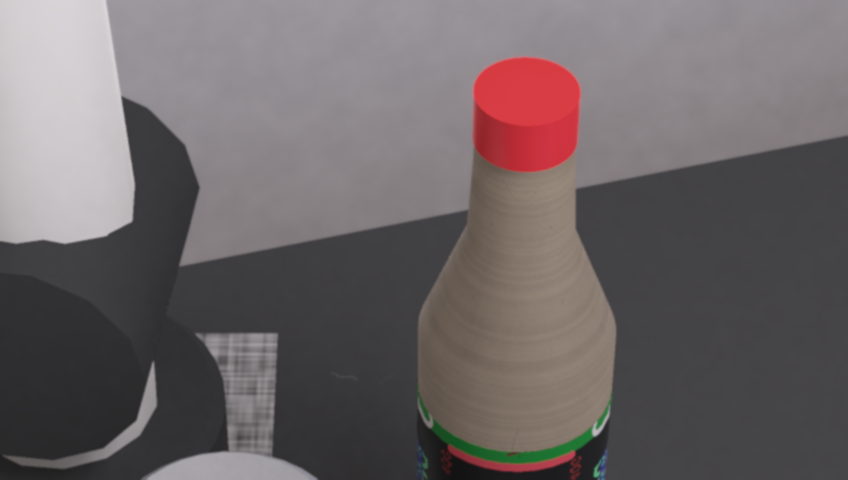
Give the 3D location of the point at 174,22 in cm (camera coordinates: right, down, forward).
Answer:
(-12.7, -11.1, 134.7)

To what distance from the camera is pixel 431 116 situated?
144.1cm

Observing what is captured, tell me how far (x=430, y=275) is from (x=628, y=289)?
0.250 ft

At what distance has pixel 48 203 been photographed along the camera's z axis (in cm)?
81.5

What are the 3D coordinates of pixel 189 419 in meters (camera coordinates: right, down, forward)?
(-0.081, 0.062, 0.911)

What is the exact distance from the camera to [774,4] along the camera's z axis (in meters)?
1.46

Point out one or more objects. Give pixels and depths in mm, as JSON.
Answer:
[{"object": "bottle", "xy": [517, 301], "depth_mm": 765}]

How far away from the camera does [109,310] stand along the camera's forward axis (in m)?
0.82

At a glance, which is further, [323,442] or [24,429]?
[323,442]

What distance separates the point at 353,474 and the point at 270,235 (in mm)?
535

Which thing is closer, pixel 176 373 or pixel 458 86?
pixel 176 373

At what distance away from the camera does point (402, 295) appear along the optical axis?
1.01 meters

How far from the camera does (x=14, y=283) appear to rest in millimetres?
816

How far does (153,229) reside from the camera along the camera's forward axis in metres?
0.86

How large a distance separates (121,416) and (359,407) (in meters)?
0.14

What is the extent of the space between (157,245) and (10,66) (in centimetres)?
10.3

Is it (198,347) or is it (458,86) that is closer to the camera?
(198,347)

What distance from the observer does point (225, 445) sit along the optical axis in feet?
3.04
